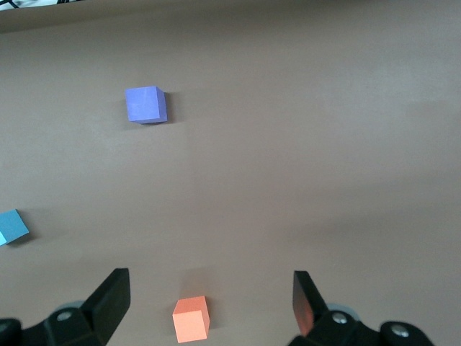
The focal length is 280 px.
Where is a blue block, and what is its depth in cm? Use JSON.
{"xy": [146, 104], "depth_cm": 52.0}
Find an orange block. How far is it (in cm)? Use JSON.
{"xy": [191, 318], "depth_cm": 56.7}
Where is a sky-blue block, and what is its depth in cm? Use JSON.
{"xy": [13, 228], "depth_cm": 57.3}
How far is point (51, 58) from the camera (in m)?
0.571
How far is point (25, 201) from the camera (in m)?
0.600
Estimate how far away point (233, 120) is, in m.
0.582
